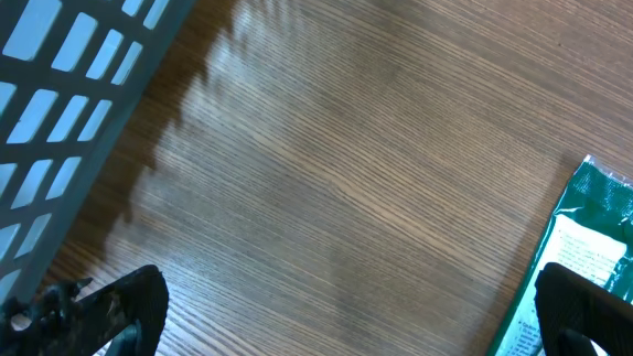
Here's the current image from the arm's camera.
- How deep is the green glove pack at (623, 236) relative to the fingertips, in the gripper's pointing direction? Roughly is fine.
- About 5 inches.
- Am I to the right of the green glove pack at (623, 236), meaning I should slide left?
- Nope.
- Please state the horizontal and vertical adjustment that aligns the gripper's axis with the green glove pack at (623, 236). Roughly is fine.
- 7 inches right; 3 inches down.
